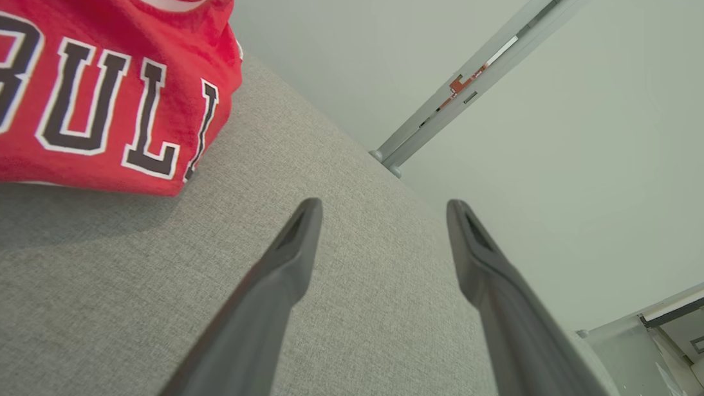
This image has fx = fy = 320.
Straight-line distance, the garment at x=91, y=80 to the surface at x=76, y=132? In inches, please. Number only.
1.2
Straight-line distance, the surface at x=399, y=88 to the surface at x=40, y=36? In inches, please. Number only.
24.6
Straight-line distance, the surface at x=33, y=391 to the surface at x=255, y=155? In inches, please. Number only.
7.7
